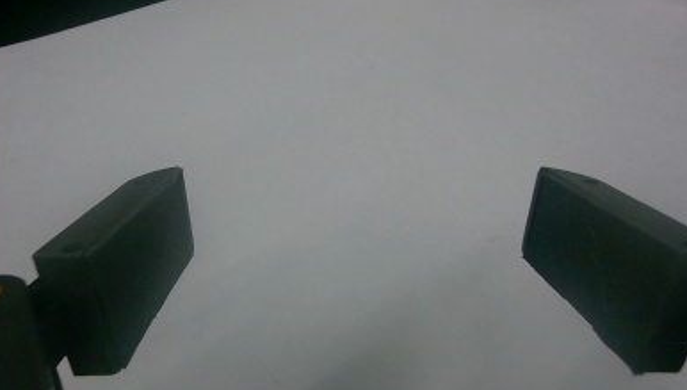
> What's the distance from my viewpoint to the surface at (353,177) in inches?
about 7.6 in
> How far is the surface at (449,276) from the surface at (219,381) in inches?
about 3.5 in
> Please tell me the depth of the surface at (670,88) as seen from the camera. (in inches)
about 9.0 in
